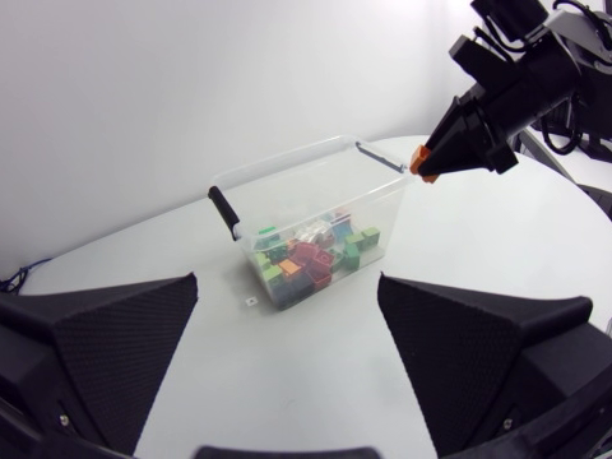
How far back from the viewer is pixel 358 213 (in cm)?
39.6

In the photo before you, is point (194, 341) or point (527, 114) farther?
point (194, 341)

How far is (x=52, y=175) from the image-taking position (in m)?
0.48

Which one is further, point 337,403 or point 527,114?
point 337,403

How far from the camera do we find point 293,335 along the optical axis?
1.348ft

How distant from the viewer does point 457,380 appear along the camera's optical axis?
0.06m

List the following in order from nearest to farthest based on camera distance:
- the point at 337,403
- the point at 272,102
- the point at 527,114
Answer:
the point at 527,114 < the point at 337,403 < the point at 272,102

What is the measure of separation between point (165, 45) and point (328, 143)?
1.390 ft

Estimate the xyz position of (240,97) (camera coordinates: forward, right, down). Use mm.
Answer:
(645, -159, -324)

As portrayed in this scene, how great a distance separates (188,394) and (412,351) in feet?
1.23

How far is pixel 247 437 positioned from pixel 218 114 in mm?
663

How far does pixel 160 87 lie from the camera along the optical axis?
530mm

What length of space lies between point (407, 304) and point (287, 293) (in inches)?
13.91

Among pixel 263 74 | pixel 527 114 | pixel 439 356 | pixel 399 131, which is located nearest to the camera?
pixel 439 356

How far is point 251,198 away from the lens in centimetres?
48.1

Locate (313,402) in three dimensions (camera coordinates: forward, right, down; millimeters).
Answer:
(328, 12, 225)

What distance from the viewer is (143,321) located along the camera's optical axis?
6.6 centimetres

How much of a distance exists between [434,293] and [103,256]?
0.71m

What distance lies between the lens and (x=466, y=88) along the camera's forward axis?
1075 mm

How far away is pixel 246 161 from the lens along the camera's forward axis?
751mm

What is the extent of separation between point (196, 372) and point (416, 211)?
539 mm

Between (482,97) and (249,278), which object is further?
(249,278)

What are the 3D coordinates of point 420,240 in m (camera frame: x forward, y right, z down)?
(0.545, 0.227, 0.024)
